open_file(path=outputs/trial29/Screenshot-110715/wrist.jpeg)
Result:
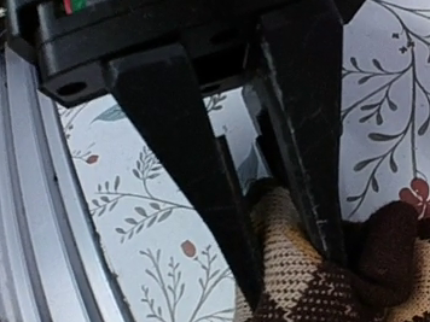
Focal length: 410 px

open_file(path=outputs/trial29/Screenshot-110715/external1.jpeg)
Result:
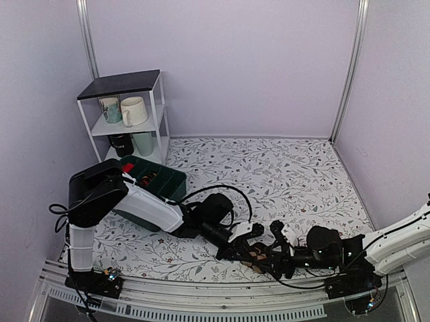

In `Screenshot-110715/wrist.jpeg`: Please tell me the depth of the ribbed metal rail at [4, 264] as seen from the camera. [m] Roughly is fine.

0.21

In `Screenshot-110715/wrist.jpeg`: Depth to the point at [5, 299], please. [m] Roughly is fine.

0.20

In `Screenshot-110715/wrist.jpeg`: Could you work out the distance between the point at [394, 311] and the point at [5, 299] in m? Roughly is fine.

0.19

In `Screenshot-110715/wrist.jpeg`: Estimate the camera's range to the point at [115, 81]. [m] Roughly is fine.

0.09

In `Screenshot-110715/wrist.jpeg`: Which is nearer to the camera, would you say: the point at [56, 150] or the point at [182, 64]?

point at [182, 64]

